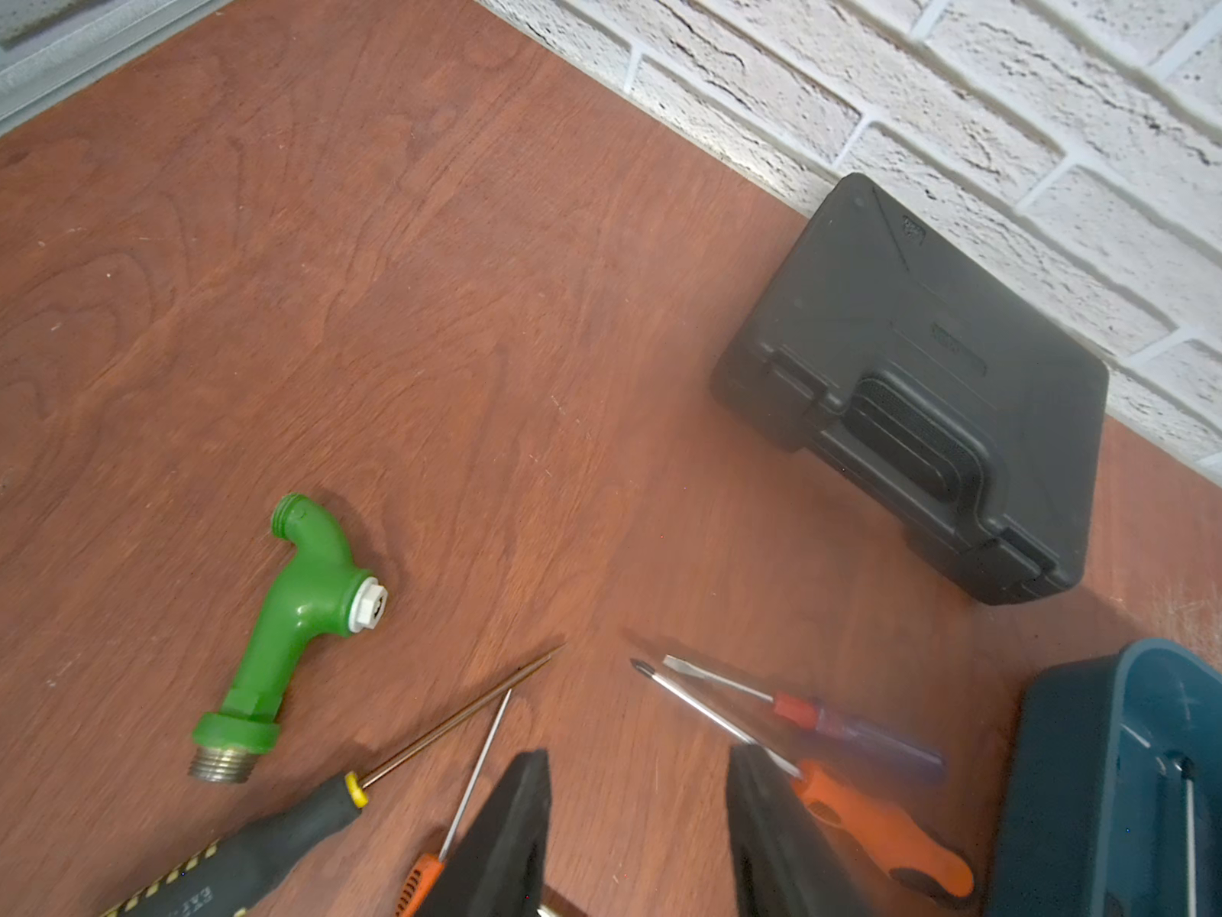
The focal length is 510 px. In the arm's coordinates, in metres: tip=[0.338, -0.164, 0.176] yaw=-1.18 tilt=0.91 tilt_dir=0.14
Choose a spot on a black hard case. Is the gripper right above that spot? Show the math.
Black hard case: at (891, 364)
Going straight down, the gripper lands at: (538, 726)
Gap right in the picture ≈ 0.183 m
Gap up in the picture ≈ 0.178 m
Picture right, in the arm's axes = (cos(yaw), sin(yaw)) = (cos(-1.18), sin(-1.18)) = (0.381, -0.925)
Picture up, in the arm's axes = (-sin(yaw), cos(yaw)) = (0.925, 0.381)
Move = gap right × picture right + gap up × picture up = 0.183 × (0.381, -0.925) + 0.178 × (0.925, 0.381) = (0.234, -0.101) m
Target = tip + move = (0.338, -0.164) + (0.234, -0.101) = (0.572, -0.265) m
Distance to move = √(0.234² + (-0.101)²) = 0.255 m
Lined up (within 0.02 m)? 0.255 ≥ 0.02, so no
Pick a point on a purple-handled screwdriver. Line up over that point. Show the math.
Purple-handled screwdriver: at (804, 711)
Going straight down, the gripper lands at: (538, 726)
Gap right in the picture ≈ 0.142 m
Gap up in the picture ≈ 0.004 m
Picture right, in the arm's axes = (cos(yaw), sin(yaw)) = (cos(-1.18), sin(-1.18)) = (0.381, -0.925)
Picture up, in the arm's axes = (-sin(yaw), cos(yaw)) = (0.925, 0.381)
Move = gap right × picture right + gap up × picture up = 0.142 × (0.381, -0.925) + 0.004 × (0.925, 0.381) = (0.058, -0.130) m
Target = tip + move = (0.338, -0.164) + (0.058, -0.130) = (0.396, -0.294) m
Distance to move = √(0.058² + (-0.130)²) = 0.142 m
Lined up already (within 0.02 m)? 0.142 ≥ 0.02, so no
